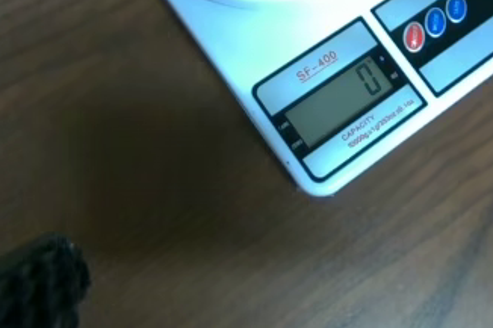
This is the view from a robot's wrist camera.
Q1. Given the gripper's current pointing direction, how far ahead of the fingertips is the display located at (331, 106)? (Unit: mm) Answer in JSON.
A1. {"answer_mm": 137}

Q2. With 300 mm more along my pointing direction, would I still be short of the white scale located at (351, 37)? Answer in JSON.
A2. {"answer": false}

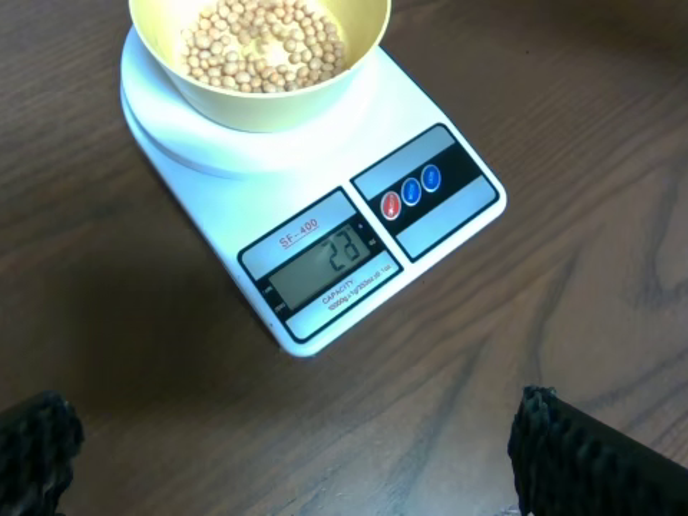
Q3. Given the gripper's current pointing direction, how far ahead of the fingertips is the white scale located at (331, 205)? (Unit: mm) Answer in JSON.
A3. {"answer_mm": 161}

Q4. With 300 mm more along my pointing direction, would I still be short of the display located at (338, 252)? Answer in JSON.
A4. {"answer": false}

